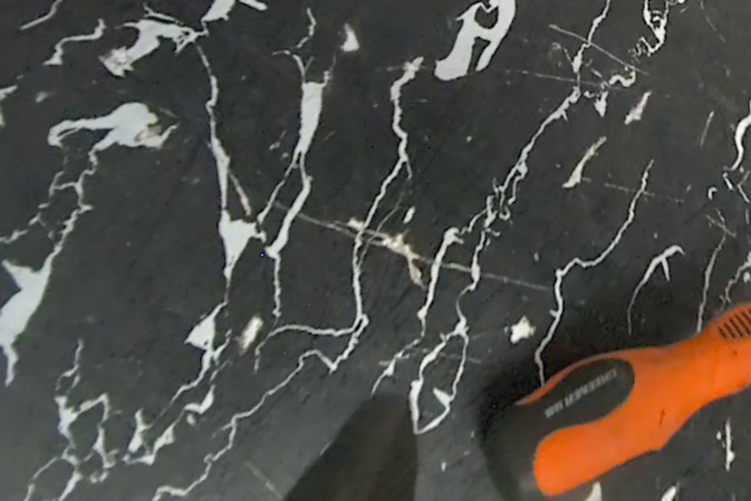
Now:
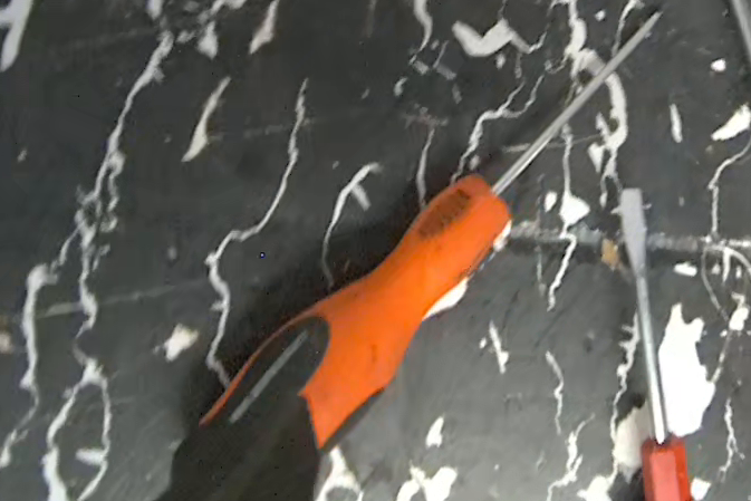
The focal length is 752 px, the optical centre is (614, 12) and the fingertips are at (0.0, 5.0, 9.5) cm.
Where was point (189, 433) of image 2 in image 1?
[505, 408]
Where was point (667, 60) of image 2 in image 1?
out of view
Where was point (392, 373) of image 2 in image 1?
[667, 439]
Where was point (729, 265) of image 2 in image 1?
out of view
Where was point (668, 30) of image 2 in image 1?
out of view
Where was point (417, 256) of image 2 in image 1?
[713, 349]
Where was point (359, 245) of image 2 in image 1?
[656, 309]
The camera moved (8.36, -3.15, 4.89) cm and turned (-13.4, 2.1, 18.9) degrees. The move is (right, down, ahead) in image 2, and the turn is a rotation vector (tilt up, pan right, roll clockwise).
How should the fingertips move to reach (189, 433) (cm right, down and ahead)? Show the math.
In image 1: (505, 408)
Lens distortion: small
Without the rotation = (505, 408) rotated by (13.4, -2.1, -18.9) degrees = (584, 225)
Disparity in x = 584 - 189 = 395 px
Pixels from centre = 584 - 614 = -30 px
Depth = (focal length · move right - pixels from centre · move ahead) / disparity = (752 · 8.36 - (-30) · 4.89) / 395 = (6286.72 - (-146.7)) / 395 = 6433.42 / 395 = 16.3 cm
Right of the camera ≈ -9.2 cm
Down from the camera ≈ 8.6 cm
From the fingertips = (right, down, depth) - fingertips = (-9.2, 8.6, 16.3) - (0.0, 5.0, 9.5) = (-9.2, 3.6, 6.8) cm
Would closing now pinch that exact spot? no
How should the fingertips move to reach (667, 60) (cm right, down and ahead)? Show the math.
In image 1: out of view, so can't triangulate
Depth by eye ≈ 22.6 cm
Right of the camera = (x - centre x) · depth / focal length = (667 - 614) · 22.6 / 752 = 1.6 cm
Down from the camera = (y - centre y) · depth / focal length = (60 - 12) · 22.6 / 752 = 1.4 cm
From the fingertips = (right, down, depth) - fingertips = (1.6, 1.4, 22.6) - (0.0, 5.0, 9.5) = (1.6, -3.6, 13.1) cm
Would closing now pinch that exact spot? no
